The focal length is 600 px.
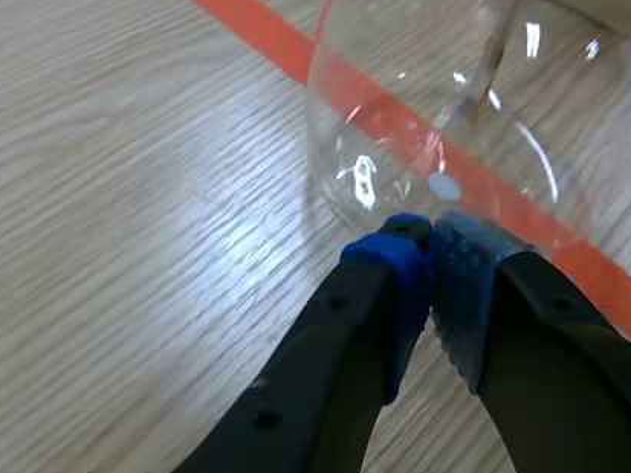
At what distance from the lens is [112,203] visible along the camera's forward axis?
0.595 ft

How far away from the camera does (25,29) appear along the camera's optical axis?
217 mm

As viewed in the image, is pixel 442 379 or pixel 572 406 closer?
pixel 572 406

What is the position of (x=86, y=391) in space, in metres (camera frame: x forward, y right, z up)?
(0.153, -0.055, -0.037)

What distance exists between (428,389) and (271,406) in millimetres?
95

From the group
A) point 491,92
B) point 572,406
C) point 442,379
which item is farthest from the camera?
point 491,92

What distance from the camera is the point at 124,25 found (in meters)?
0.222

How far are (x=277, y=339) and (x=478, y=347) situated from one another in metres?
0.069

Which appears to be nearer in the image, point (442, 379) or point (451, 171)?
point (442, 379)

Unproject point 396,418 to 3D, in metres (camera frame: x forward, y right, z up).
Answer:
(0.153, 0.021, -0.046)

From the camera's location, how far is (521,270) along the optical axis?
0.314ft

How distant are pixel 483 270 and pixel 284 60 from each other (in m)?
0.141

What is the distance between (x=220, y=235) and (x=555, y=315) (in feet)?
0.368

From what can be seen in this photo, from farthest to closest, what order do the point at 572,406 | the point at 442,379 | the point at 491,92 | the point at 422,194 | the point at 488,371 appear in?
the point at 491,92
the point at 422,194
the point at 442,379
the point at 488,371
the point at 572,406

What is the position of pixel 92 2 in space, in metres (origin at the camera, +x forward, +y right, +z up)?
(0.228, -0.082, 0.087)

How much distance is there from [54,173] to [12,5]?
3.15 inches

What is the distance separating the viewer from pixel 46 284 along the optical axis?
0.167 metres

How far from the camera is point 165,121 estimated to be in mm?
199

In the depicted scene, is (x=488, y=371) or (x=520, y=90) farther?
(x=520, y=90)

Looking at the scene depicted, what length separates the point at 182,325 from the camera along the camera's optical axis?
0.163 m

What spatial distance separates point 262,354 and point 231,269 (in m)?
0.027

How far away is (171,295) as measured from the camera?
0.549 feet

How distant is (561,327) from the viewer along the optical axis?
0.267 feet
